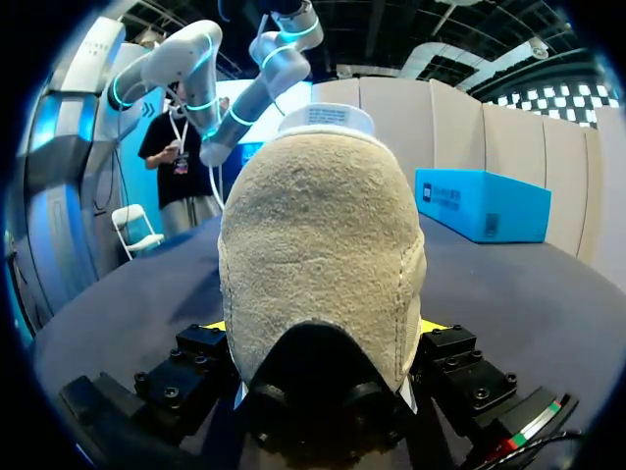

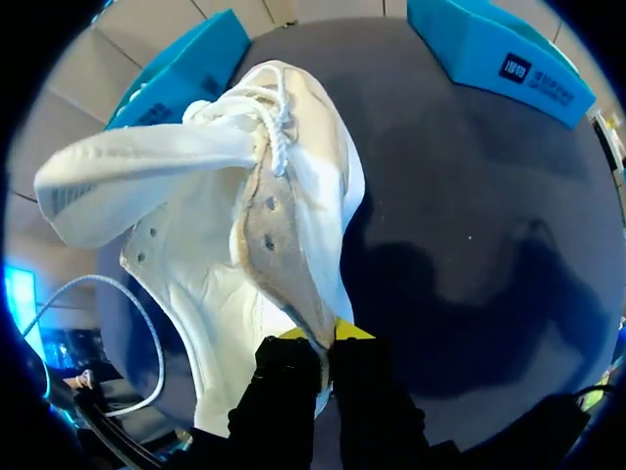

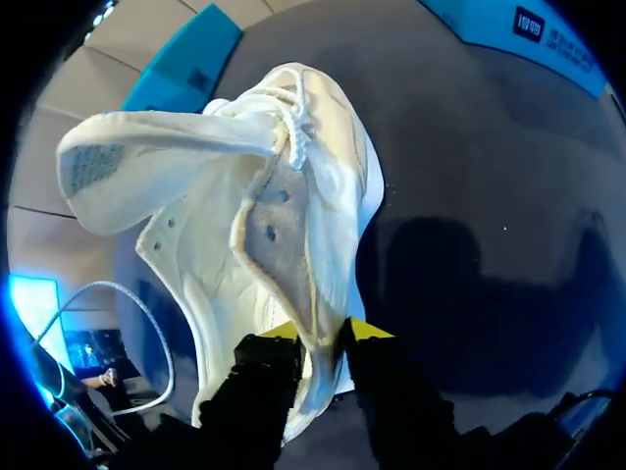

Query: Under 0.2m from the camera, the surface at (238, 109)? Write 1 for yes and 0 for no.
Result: 1
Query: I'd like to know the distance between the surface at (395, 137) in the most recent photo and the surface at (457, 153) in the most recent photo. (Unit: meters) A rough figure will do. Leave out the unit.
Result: 0.05
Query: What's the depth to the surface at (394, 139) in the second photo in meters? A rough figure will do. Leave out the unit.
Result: 0.21
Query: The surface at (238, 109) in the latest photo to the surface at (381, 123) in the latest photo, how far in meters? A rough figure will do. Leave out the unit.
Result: 0.12
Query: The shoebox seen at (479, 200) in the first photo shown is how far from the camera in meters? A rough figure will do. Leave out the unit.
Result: 0.29
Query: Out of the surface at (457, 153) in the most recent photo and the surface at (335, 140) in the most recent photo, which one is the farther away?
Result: surface at (457, 153) in the most recent photo
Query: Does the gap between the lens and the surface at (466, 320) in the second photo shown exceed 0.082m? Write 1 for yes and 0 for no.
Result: 1
